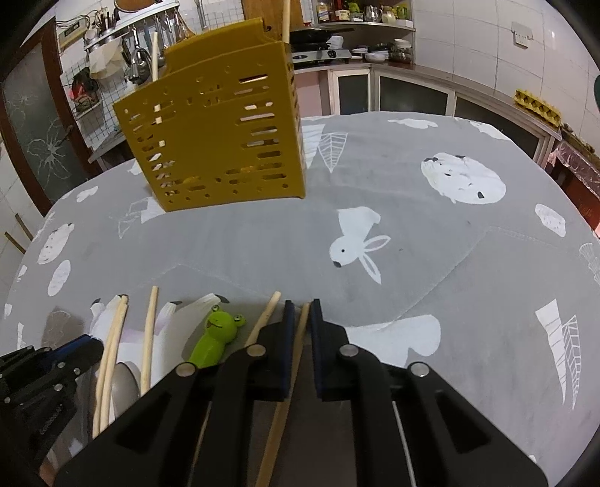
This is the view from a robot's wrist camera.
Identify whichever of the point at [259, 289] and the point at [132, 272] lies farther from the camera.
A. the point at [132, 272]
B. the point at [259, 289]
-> A. the point at [132, 272]
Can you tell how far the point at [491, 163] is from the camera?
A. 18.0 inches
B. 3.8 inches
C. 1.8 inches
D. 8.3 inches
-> D. 8.3 inches
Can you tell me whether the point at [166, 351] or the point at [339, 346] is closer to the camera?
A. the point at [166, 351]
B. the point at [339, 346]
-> B. the point at [339, 346]
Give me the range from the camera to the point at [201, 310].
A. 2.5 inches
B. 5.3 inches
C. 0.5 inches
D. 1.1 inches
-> B. 5.3 inches
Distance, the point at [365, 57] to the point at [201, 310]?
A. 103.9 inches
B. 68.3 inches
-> B. 68.3 inches
